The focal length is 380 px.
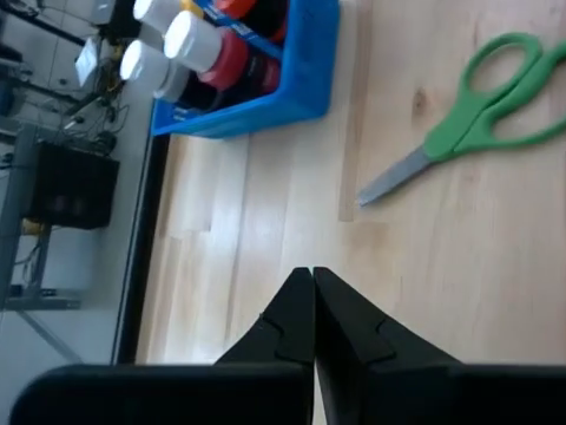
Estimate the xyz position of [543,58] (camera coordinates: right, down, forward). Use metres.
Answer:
(0.118, -0.070, 0.175)

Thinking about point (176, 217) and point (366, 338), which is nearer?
point (366, 338)

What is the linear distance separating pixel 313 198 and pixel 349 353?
0.637ft

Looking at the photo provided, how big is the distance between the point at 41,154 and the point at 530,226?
98.76 inches

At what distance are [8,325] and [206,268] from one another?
3803mm

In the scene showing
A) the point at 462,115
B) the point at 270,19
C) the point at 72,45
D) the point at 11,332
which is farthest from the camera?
the point at 11,332

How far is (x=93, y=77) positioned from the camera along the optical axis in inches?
97.62

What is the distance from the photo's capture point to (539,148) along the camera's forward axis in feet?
0.563

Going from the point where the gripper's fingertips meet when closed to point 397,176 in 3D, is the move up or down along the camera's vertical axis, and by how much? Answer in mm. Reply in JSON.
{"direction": "up", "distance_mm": 40}

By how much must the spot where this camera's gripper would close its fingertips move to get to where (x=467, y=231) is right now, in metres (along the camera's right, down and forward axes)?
(0.081, -0.011, 0.077)

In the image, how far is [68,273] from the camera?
107.42 inches

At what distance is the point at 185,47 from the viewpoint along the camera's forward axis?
211mm

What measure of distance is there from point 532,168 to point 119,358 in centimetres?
38.2

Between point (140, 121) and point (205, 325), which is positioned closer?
point (205, 325)

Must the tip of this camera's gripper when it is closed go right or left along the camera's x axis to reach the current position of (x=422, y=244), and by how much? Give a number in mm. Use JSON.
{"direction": "right", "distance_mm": 65}

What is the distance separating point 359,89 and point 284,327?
0.690 ft

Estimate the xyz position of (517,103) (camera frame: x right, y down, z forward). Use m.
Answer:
(0.109, -0.051, 0.179)

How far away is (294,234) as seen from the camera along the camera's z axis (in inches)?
10.37

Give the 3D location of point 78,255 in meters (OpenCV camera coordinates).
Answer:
(-1.453, 0.306, 2.674)

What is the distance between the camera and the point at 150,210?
398 millimetres

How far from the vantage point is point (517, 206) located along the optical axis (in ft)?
0.569

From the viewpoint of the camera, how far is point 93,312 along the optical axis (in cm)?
234.5

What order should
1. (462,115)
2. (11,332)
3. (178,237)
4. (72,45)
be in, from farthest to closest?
1. (11,332)
2. (72,45)
3. (178,237)
4. (462,115)

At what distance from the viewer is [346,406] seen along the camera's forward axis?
0.231 feet

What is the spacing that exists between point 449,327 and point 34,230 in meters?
2.916

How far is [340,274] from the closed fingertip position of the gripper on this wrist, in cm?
12.6
